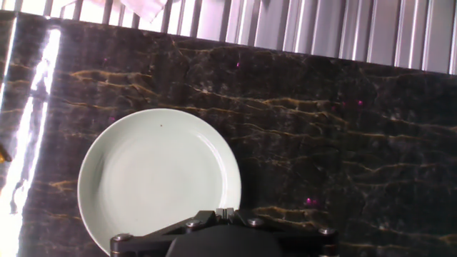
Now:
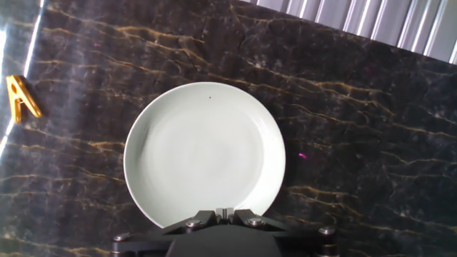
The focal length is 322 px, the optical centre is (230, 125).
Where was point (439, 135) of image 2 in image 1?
[400, 138]
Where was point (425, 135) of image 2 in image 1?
[385, 139]
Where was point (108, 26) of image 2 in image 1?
[63, 73]
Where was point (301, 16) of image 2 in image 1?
[239, 42]
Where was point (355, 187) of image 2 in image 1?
[323, 202]
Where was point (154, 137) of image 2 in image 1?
[110, 170]
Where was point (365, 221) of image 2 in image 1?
[341, 239]
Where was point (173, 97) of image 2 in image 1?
[123, 128]
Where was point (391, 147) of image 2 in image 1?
[352, 155]
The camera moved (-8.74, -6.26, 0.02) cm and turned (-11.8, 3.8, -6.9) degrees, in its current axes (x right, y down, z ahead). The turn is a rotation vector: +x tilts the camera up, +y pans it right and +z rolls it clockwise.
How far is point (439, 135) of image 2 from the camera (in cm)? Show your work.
Same point in image 1: (400, 138)
Lens distortion: small
With the camera's turn undone = (400, 138) rotated by (11.8, -3.8, 6.9) degrees = (376, 91)
Shift in x = 376 - 439 = -63 px
Pixels from centre = 376 - 230 = 146 px
Depth = (focal length × move right - pixels from centre × move ahead) / shift = (322 × (-8.74) - 146 × 0.02) / (-63) = (-2814.28 - 2.92) / (-63) = -2817.2 / (-63) = 44.7 cm
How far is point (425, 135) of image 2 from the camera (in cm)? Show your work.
Same point in image 1: (385, 139)
Lens distortion: small
With the camera's turn undone = (385, 139) rotated by (11.8, -3.8, 6.9) degrees = (362, 90)
Shift in x = 362 - 425 = -63 px
Pixels from centre = 362 - 230 = 132 px
Depth = (focal length × move right - pixels from centre × move ahead) / shift = (322 × (-8.74) - 132 × 0.02) / (-63) = (-2814.28 - 2.64) / (-63) = -2816.92 / (-63) = 44.7 cm
